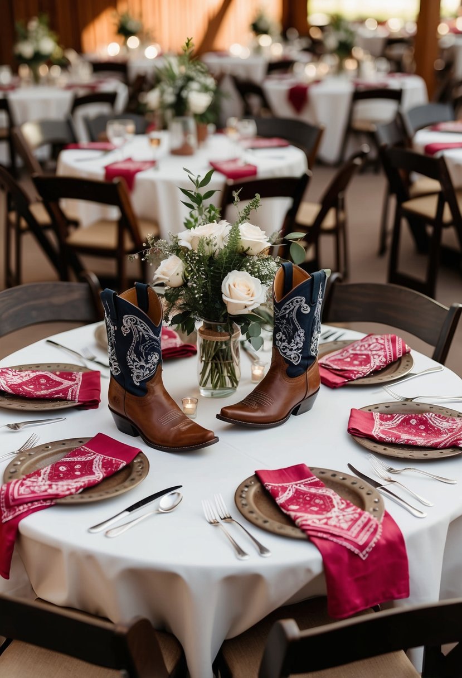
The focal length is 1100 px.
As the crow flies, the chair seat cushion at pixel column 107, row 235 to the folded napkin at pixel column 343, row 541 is 3.04m.
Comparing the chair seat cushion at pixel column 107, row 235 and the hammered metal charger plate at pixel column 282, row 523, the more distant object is the chair seat cushion.
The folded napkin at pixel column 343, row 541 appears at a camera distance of 2.12m.
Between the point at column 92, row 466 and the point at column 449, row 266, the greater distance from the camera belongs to the point at column 449, row 266.
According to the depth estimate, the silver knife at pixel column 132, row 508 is 2.21m from the camera.
